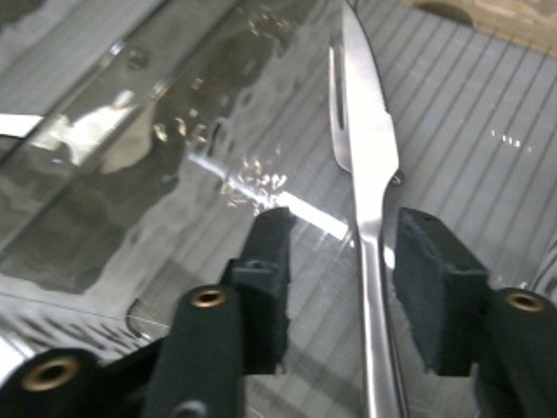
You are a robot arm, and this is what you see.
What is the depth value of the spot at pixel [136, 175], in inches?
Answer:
6.6 inches
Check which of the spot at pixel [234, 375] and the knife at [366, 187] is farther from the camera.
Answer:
the knife at [366, 187]
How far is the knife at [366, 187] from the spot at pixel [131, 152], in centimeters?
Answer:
10.0 centimeters
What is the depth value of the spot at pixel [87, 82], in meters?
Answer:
0.135 meters
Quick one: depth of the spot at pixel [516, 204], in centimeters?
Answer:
16.8 centimeters
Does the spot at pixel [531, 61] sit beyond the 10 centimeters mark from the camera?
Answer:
yes
